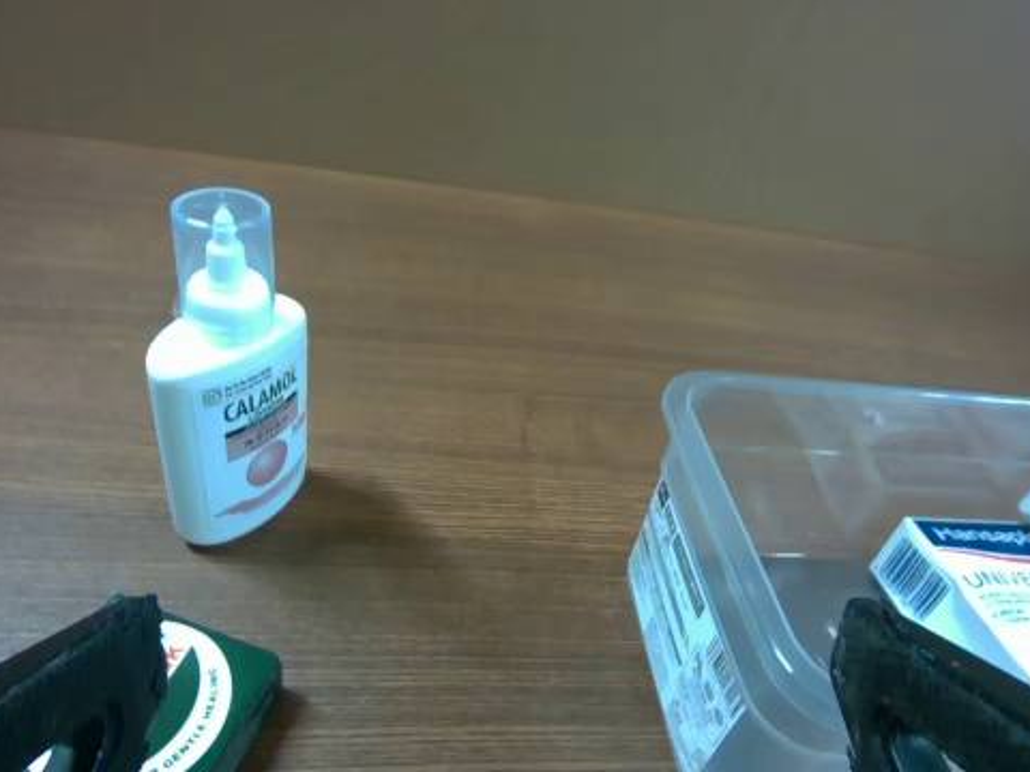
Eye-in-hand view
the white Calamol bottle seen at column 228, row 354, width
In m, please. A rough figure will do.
0.06 meters wide.

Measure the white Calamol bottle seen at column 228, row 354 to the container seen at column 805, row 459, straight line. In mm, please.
The distance is about 227 millimeters.

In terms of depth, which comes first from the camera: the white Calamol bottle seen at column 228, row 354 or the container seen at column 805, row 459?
The white Calamol bottle is nearer the lens.

